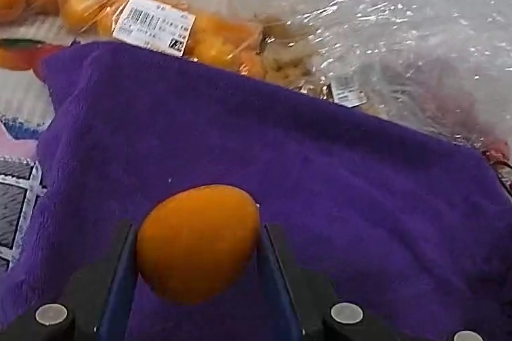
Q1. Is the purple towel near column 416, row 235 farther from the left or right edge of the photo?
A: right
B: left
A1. B

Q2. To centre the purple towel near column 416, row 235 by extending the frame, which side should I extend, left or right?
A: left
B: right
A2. B

